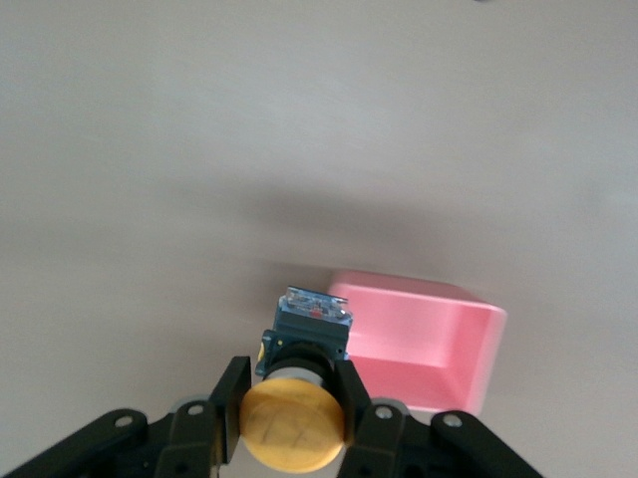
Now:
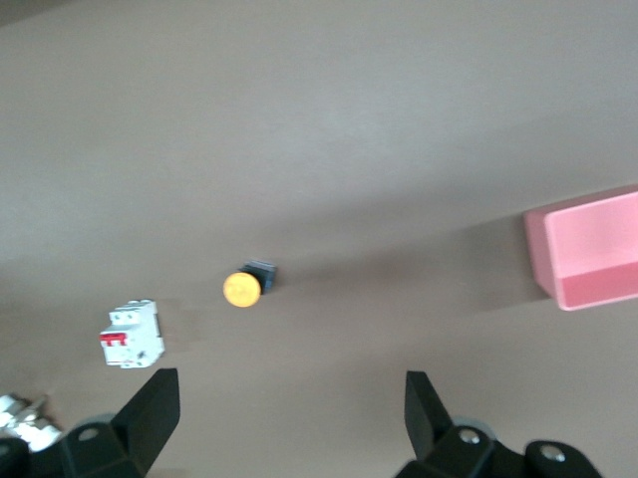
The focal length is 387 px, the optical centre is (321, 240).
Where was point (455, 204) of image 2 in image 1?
[266, 230]
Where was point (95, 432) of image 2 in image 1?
on the gripper
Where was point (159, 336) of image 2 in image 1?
out of view
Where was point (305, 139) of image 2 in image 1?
[114, 76]
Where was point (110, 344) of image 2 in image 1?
out of view
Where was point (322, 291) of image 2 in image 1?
[76, 268]
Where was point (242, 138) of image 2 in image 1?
[30, 36]
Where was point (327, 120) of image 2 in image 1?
[149, 66]
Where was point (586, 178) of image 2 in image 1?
[415, 260]
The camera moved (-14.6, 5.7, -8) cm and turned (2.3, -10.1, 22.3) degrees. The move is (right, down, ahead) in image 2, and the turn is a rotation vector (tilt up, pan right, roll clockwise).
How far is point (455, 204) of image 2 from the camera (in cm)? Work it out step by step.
In image 1: (266, 230)
Lens distortion: small
With the camera's turn undone = (266, 230) rotated by (-2.3, 10.1, -22.3) degrees = (336, 254)
Disparity in x = 336 − 455 = -119 px
Pixels from centre = 336 − 321 = 15 px
Depth = (focal length × move right − pixels from centre × move ahead) / disparity = (387 × (-14.6) − 15 × (-8)) / (-119) = (-5650.2 − (-120)) / (-119) = -5530.2 / (-119) = 46.5 cm
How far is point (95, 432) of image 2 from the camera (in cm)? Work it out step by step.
In image 1: it moves with the camera, so can't triangulate
Depth by eye ≈ 10.8 cm
